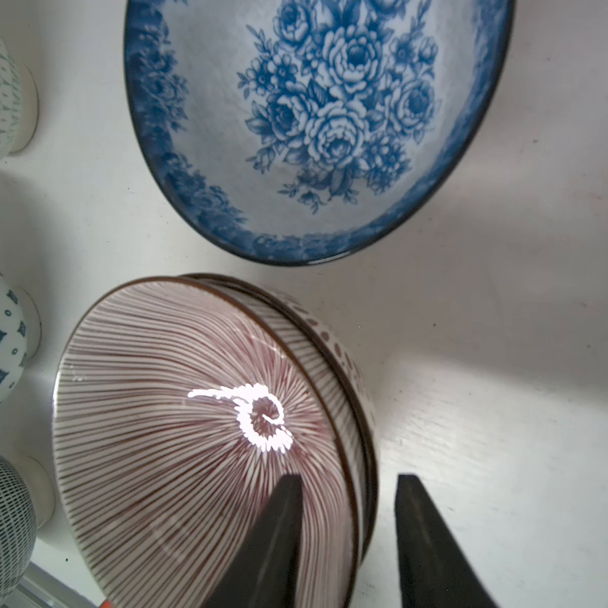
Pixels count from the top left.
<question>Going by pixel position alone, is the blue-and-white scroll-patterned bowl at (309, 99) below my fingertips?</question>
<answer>No</answer>
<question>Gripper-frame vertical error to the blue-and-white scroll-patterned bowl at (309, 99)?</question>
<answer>Up: 9.1 cm</answer>
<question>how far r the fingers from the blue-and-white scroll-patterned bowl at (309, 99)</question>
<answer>Around 13.1 cm</answer>
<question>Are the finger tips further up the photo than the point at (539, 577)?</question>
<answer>Yes</answer>
